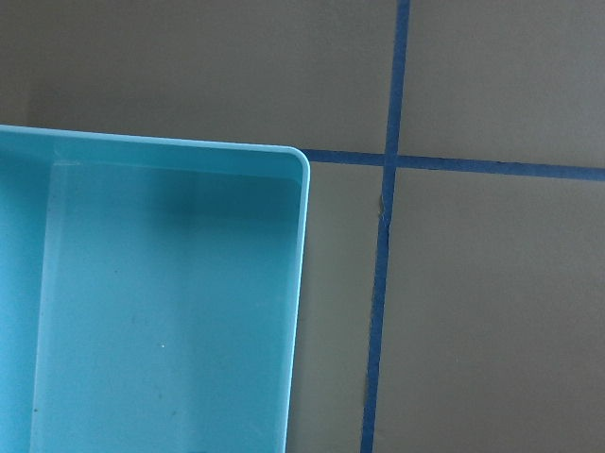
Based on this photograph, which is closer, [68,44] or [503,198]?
[503,198]

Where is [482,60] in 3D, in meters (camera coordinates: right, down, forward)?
(0.148, -0.136, 0.362)

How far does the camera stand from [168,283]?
0.379 metres

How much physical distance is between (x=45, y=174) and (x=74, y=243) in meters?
0.064

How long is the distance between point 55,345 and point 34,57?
258 millimetres

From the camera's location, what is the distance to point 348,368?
0.372m

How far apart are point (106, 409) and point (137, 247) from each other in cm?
14.5

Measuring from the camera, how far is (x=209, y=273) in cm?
37.6

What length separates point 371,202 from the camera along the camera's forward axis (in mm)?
369

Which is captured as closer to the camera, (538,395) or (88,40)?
(538,395)

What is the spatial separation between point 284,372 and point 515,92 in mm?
302

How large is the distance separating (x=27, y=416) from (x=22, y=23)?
0.350 metres

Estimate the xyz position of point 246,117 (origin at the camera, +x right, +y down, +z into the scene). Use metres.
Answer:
(-0.049, -0.093, 0.376)

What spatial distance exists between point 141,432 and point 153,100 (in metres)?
0.291

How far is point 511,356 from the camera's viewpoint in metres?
0.362

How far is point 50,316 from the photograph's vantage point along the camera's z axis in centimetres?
38.5

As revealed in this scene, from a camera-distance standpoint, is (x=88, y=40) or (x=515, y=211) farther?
(x=88, y=40)

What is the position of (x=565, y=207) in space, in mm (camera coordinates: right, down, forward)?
(215, -15, 358)

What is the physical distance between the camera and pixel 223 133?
378 millimetres

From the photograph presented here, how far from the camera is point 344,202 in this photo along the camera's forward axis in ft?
1.217

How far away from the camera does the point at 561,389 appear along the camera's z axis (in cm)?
36.0
